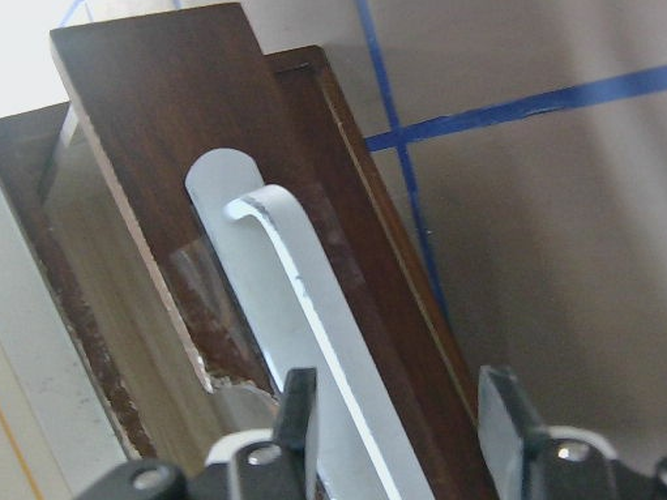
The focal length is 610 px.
Input: Which of these is closer to the viewer: the spot at pixel column 201, row 167 or the spot at pixel column 397, row 16?
Output: spot at pixel column 201, row 167
Input: Check whether the spot at pixel column 244, row 451 lies at a greater depth than the spot at pixel column 317, row 255. (yes/no)
Output: no
Input: Estimate, in the real 3D scene, the distance from the spot at pixel column 530, row 142 to the spot at pixel column 179, row 60. Measure in centimetres. Digits only.
Output: 16.9
